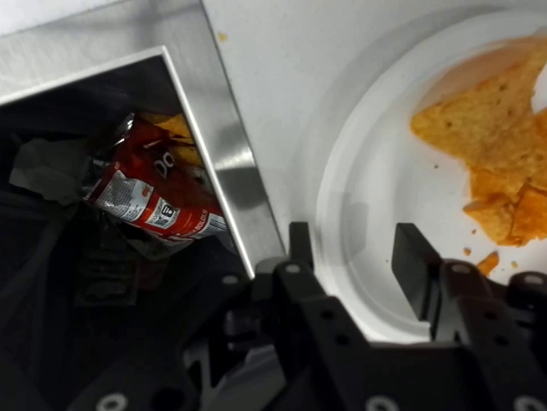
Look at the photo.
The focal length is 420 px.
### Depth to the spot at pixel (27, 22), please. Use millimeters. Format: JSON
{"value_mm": 132}

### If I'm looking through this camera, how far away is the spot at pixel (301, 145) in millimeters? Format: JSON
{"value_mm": 164}

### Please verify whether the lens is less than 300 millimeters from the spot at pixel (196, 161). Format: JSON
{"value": false}

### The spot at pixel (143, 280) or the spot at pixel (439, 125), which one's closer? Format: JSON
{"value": "spot at pixel (439, 125)"}

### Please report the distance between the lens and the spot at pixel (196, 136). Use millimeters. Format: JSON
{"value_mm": 154}

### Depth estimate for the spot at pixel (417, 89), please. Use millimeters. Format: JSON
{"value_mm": 161}

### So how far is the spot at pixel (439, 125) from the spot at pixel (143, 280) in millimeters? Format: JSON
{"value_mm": 463}

